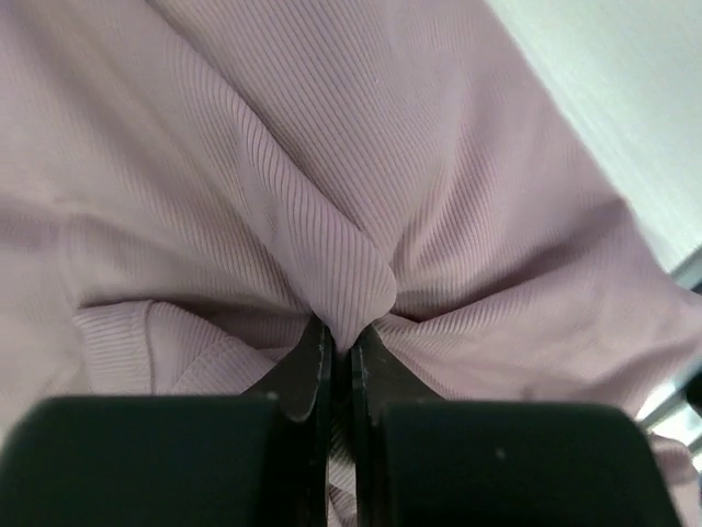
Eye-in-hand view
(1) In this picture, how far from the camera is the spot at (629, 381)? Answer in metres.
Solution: 0.165 m
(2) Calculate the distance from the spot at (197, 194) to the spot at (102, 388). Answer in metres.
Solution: 0.075 m
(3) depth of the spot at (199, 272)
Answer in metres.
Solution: 0.135 m
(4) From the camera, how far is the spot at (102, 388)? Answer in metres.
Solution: 0.144 m
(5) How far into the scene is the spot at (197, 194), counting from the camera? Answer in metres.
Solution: 0.128 m
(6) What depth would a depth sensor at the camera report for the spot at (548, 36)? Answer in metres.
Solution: 0.140 m
